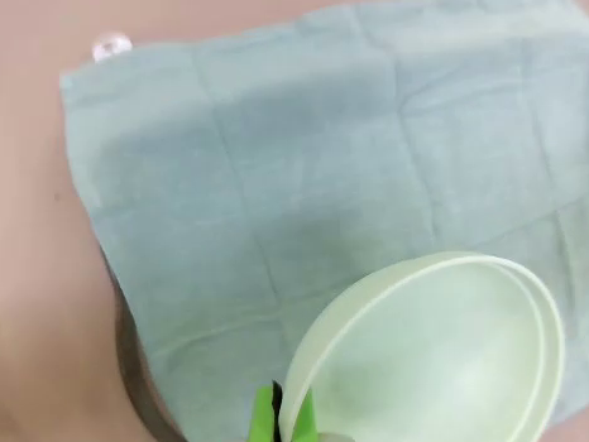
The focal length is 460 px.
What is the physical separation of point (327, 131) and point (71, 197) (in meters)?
0.160

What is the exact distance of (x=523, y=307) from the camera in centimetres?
16.0

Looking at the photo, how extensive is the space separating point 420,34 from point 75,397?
0.335 metres

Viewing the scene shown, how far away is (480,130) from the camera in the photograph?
299 millimetres

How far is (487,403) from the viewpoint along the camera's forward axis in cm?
16.9

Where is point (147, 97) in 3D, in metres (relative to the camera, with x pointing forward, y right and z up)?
(0.243, -0.082, 0.070)

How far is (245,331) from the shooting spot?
0.266 m

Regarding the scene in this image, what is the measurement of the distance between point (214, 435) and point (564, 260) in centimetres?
28.7

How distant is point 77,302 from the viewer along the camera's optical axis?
0.249m

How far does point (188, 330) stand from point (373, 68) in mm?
200

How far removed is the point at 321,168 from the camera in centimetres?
28.3

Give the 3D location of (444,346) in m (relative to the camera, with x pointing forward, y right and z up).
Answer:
(0.162, 0.057, -0.046)

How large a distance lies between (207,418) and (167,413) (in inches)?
1.06

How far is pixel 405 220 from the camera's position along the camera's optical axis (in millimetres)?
290

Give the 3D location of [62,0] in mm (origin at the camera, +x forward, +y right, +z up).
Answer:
(239, -141, 141)

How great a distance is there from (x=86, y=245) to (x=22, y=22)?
0.490ft

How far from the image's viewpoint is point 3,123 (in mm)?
232

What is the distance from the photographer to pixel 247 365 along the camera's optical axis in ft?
0.875
